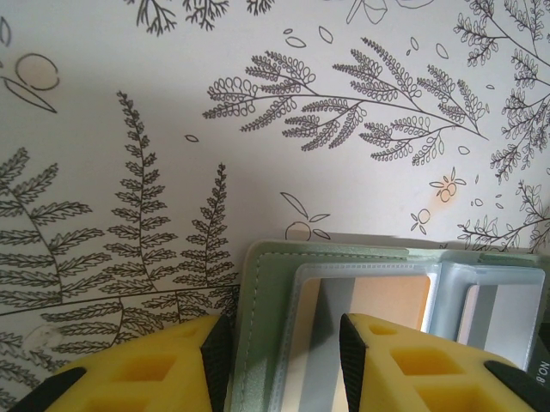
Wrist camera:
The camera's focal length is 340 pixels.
**Which is farther out, the spot at [166, 69] or the spot at [436, 303]?**
the spot at [436, 303]

**Which is farther out, the spot at [411, 367] or the spot at [497, 315]?**
the spot at [497, 315]

**Which is farther out, the spot at [159, 333] or the spot at [486, 152]?**
the spot at [486, 152]

**From the spot at [497, 315], how far is the spot at [486, 152], in centimetres? A rough figure will do.**
7 centimetres

